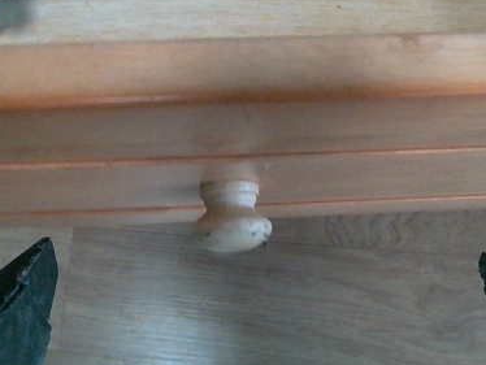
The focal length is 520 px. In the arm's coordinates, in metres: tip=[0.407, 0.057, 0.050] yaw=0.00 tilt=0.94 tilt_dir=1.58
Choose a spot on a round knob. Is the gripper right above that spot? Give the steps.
Round knob: at (234, 213)
Where the gripper would land: (228, 336)
Gap right in the image ≈ -0.004 m
Gap up in the image ≈ 0.021 m
Image right, in the arm's axes = (cos(yaw), sin(yaw)) = (cos(0.00), sin(0.00)) = (1.000, 0.000)
Image up, in the arm's axes = (-sin(yaw), cos(yaw)) = (0.000, 1.000)
Move = gap right * image right + gap up * image up = -0.004 * (1.000, 0.000) + 0.021 * (0.000, 1.000) = (-0.004, 0.021) m
Goal = tip + move = (0.407, 0.057) + (-0.004, 0.021) = (0.403, 0.078) m
Distance to move = sqrt((-0.004)^2 + 0.021^2) = 0.021 m
Lined up (within 0.02 m)? 0.021 >= 0.02, so no
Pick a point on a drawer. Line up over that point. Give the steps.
Drawer: at (218, 143)
Where the gripper would land: (228, 336)
Gap right in the image ≈ -0.009 m
Gap up in the image ≈ 0.029 m
Image right, in the arm's axes = (cos(yaw), sin(yaw)) = (cos(0.00), sin(0.00)) = (1.000, 0.000)
Image up, in the arm's axes = (-sin(yaw), cos(yaw)) = (0.000, 1.000)
Move = gap right * image right + gap up * image up = -0.009 * (1.000, 0.000) + 0.029 * (0.000, 1.000) = (-0.009, 0.029) m
Goal = tip + move = (0.407, 0.057) + (-0.009, 0.029) = (0.398, 0.086) m
Distance to move = sqrt((-0.009)^2 + 0.029^2) = 0.030 m
Lined up to begin with (within 0.02 m)? 0.030 >= 0.02, so no
